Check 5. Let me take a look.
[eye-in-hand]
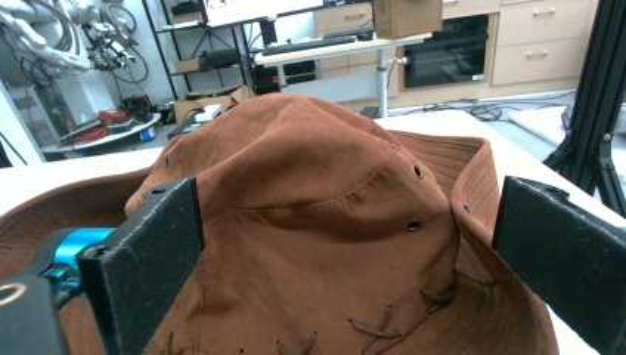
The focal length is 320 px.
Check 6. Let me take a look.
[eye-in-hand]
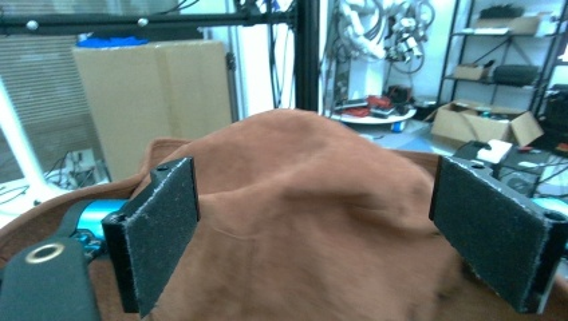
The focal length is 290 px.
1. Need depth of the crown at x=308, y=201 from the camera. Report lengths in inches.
6
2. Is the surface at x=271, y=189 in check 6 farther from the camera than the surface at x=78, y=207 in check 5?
No.
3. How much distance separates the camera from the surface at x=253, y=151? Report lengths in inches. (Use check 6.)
7
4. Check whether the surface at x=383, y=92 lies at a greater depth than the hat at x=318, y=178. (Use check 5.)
Yes.
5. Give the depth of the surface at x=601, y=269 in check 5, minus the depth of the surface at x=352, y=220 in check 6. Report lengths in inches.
-3
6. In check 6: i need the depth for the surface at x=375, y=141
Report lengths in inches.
102
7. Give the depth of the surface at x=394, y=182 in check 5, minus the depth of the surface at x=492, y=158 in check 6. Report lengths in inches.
-47
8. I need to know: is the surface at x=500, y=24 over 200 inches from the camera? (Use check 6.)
No.
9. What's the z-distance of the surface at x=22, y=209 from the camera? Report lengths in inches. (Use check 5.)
7
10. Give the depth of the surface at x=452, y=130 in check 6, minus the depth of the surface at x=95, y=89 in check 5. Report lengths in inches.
-18
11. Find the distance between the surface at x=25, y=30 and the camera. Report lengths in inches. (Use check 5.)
86
